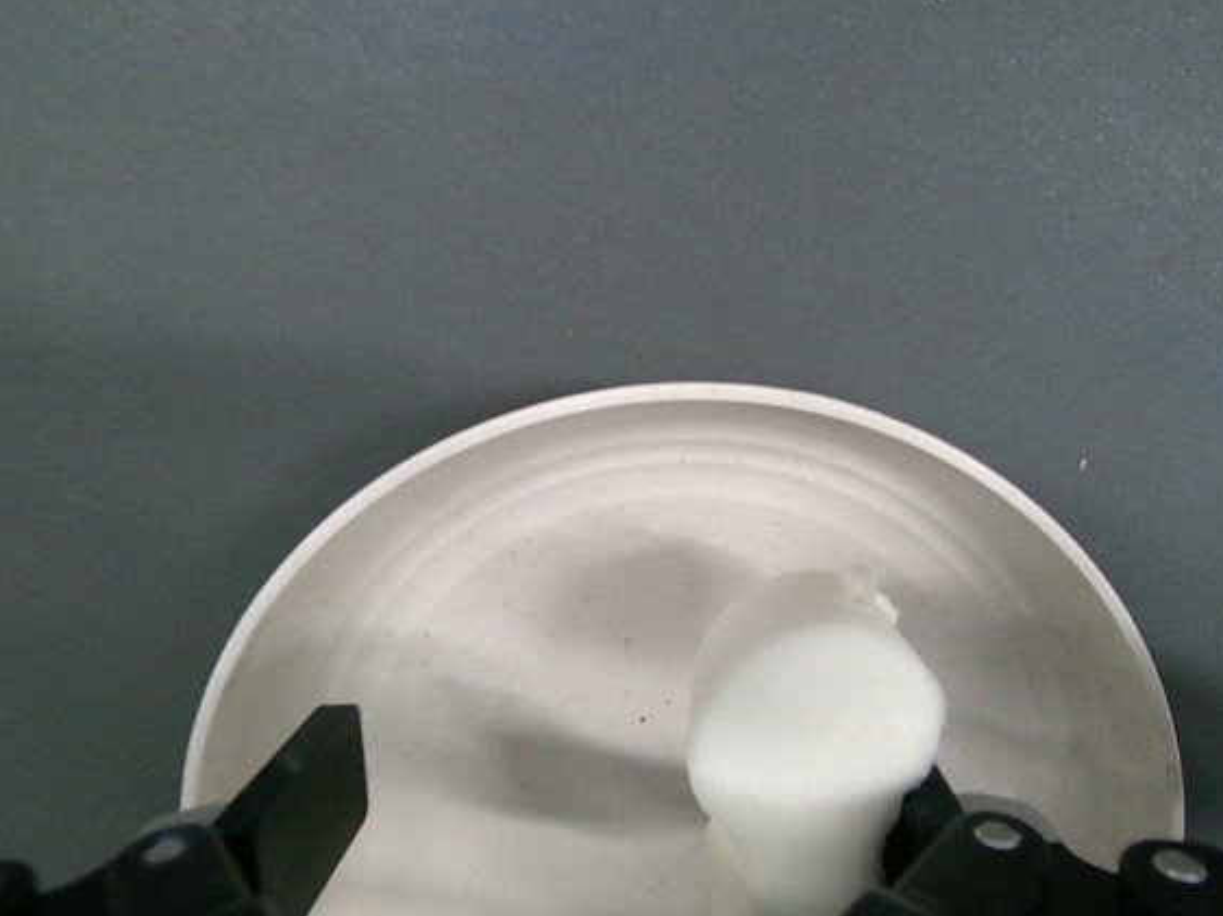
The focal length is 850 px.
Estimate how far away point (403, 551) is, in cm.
17.0
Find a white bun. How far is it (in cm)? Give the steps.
Position in the image: (810, 734)
Endpoints: (686, 761), (932, 761)
Span in the image = 932 - 686 = 246 px
Real span ≈ 3.6 cm
Depth = focal length * real span / span in the image = 850 * 3.6 / 246 = 12.4 cm
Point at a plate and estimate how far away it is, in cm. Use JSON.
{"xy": [508, 582], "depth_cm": 18.0}
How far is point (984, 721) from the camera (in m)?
0.19
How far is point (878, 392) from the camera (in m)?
0.18
